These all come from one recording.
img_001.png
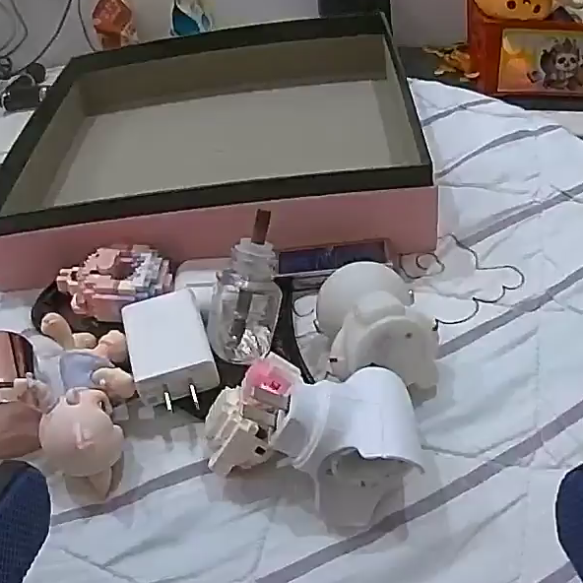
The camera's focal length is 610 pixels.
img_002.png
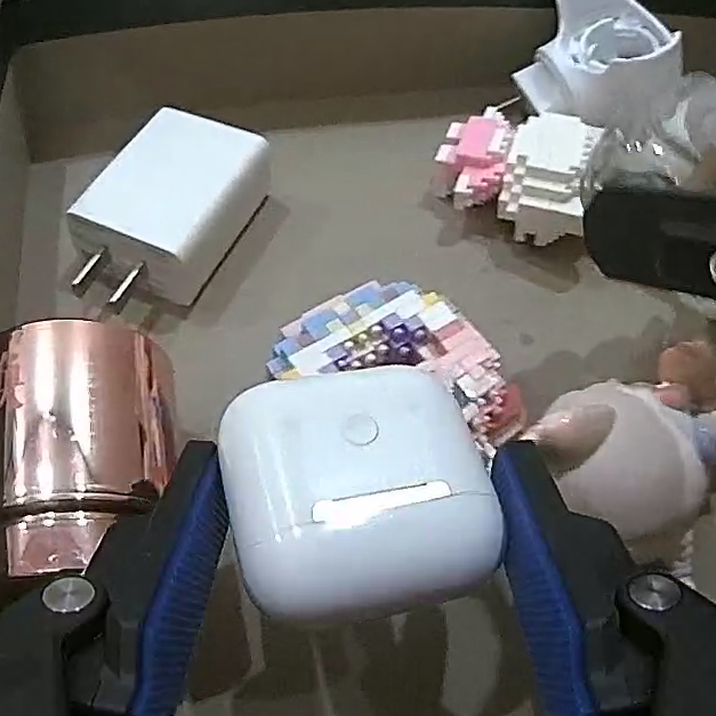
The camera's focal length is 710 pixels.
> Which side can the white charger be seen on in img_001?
Left.
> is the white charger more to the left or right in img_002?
Left.
